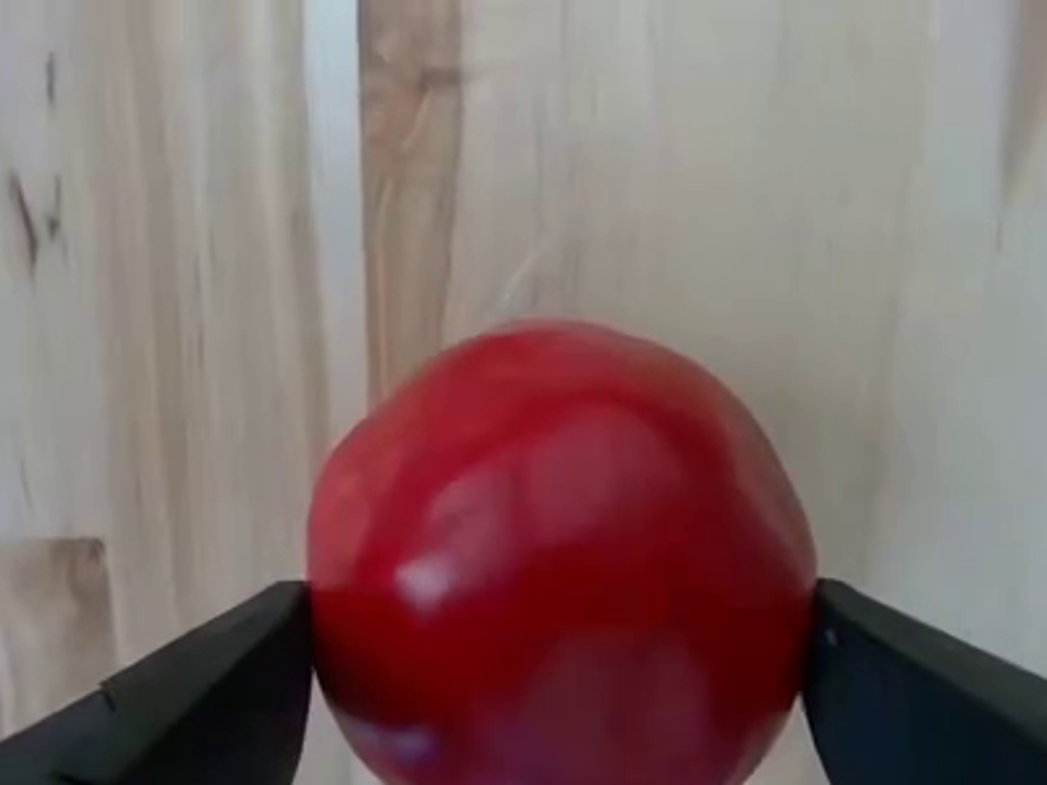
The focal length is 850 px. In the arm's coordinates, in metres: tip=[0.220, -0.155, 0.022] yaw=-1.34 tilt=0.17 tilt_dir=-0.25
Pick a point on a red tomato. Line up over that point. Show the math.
Red tomato: pixel (556, 582)
Spot straight below the gripper: (563, 626)
Gap right in the image ≈ -0.004 m
Gap up in the image ≈ 0.012 m
Image right, in the arm's axes = (cos(yaw), sin(yaw)) = (cos(-1.34), sin(-1.34)) = (0.229, -0.973)
Image up, in the arm's axes = (-sin(yaw), cos(yaw)) = (0.973, 0.229)
Move = gap right × image right + gap up × image up = -0.004 × (0.229, -0.973) + 0.012 × (0.973, 0.229) = (0.011, 0.007) m
New position = tip + move = (0.220, -0.155) + (0.011, 0.007) = (0.231, -0.148) m
Length of the move = √(0.011² + 0.007²) = 0.013 m
Lined up to begin with (within 0.02 m)? 0.013 < 0.02, so yes
